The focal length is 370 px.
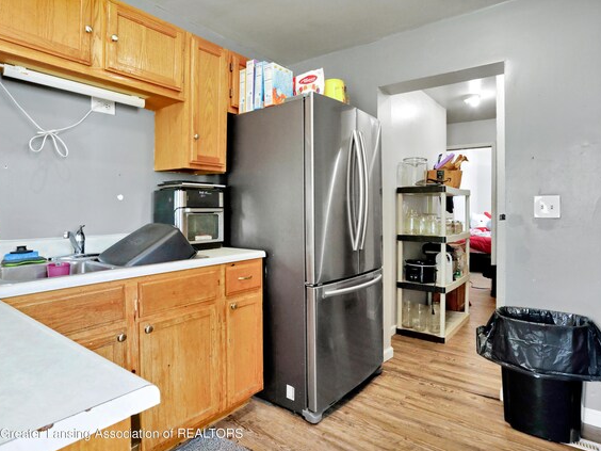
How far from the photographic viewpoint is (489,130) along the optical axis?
6.11 meters

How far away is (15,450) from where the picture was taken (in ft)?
1.28

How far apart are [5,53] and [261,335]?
1.83m

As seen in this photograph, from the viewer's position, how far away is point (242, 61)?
2.57m

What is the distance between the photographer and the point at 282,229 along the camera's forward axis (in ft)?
7.27

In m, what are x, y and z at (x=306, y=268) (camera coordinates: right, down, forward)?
(0.03, 0.24, 2.10)

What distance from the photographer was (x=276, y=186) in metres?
2.25

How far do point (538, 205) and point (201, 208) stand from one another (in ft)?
6.62

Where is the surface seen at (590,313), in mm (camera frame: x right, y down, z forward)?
(1597, 487, 1992)

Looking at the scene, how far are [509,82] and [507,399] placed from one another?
6.06 ft

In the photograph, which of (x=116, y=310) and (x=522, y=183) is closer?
(x=116, y=310)

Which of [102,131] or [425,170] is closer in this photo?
[102,131]

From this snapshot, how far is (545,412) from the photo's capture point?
1.86 m

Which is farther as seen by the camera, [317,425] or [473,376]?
[473,376]

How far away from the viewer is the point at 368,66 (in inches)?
112

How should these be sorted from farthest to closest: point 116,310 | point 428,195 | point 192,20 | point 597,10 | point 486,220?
point 486,220 → point 428,195 → point 192,20 → point 597,10 → point 116,310

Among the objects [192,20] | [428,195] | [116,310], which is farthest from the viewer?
[428,195]

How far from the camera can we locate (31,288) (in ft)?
4.31

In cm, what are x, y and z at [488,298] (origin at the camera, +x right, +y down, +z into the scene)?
(263, 101, 509)

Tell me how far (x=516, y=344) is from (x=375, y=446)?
0.88 metres

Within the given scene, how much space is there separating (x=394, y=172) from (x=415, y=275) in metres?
0.98

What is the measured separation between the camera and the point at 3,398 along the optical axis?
0.48m

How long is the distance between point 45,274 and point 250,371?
3.88 feet
